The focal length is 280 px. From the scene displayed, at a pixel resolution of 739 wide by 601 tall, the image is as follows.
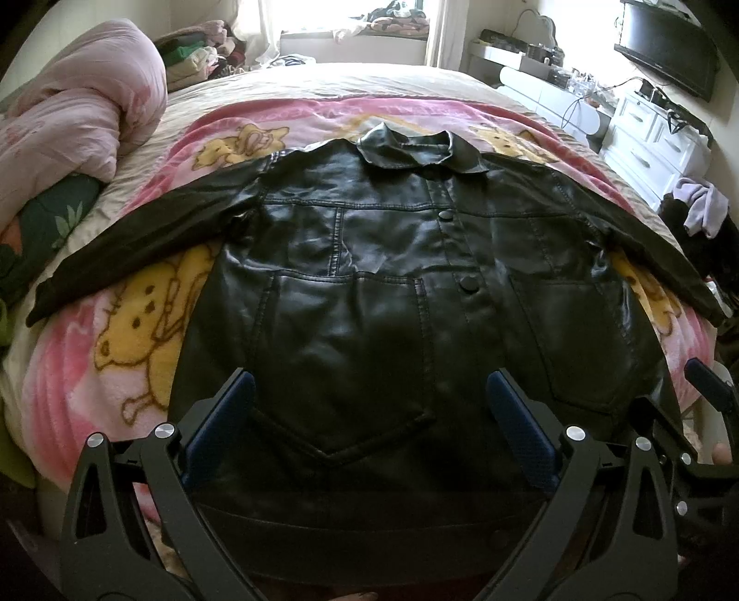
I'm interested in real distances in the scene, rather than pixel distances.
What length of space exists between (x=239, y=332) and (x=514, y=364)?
0.210 metres

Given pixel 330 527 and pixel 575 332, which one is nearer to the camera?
pixel 330 527

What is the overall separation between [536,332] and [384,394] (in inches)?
5.63

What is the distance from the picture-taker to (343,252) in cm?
26.5

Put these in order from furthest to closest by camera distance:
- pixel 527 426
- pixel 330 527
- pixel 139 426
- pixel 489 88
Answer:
pixel 489 88, pixel 139 426, pixel 330 527, pixel 527 426

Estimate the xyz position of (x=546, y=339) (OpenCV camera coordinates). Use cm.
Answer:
(15.3, 3.7, 21.0)

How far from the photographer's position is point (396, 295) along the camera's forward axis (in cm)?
23.0

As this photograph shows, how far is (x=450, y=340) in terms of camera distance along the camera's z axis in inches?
8.03

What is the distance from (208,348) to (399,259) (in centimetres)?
18.2

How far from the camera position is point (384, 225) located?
0.969 ft

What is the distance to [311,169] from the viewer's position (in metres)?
0.351

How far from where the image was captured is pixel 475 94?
0.875 m

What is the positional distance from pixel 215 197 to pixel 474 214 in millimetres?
321

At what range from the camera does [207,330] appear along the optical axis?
195 millimetres

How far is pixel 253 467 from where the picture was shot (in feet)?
0.467

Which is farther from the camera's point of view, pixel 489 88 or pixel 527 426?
pixel 489 88

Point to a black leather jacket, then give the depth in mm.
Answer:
[370,296], 228 mm

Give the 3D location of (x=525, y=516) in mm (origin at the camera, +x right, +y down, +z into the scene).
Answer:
(105, 147, 125)

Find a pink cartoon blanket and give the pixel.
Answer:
[93,370]
